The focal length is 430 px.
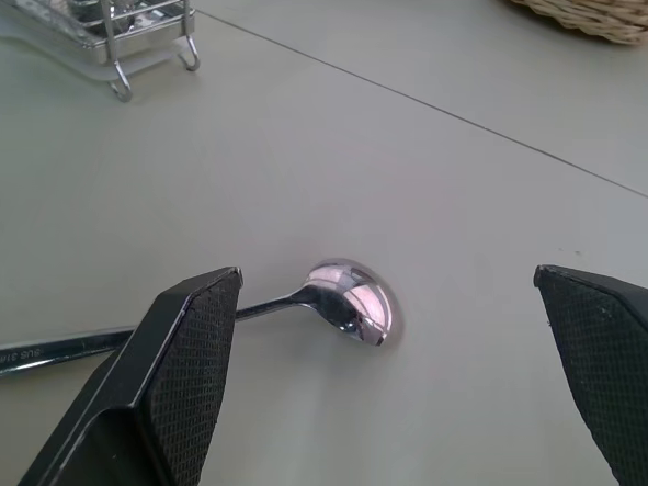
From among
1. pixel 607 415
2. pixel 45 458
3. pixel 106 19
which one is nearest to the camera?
pixel 45 458

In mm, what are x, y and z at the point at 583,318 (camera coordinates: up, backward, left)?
(-15, -82, -50)

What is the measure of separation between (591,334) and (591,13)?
47.5cm

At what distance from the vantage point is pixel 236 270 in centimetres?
10.3

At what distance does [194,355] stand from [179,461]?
0.054ft

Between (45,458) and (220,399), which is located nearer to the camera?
(45,458)

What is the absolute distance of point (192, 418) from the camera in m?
0.070

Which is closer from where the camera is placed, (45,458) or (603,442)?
(45,458)

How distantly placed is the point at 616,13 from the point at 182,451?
545mm

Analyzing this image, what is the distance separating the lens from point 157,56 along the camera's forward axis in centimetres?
27.3

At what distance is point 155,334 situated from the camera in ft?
0.221

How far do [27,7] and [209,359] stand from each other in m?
0.263

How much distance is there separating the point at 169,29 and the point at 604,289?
0.271 meters

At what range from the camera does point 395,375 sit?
160mm

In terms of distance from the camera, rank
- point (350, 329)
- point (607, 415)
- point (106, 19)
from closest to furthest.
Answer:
point (607, 415) → point (350, 329) → point (106, 19)

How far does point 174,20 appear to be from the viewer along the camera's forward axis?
0.851ft

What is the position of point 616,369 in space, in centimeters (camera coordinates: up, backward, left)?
(-2.1, -7.2, -4.9)

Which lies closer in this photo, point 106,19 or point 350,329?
point 350,329

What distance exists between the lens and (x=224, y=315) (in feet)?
0.301

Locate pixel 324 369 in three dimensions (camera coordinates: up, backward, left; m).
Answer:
(-0.046, -0.157, 0.000)

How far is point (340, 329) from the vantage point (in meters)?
0.162

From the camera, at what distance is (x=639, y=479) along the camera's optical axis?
6.7cm

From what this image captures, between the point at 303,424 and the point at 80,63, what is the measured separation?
23.2 cm
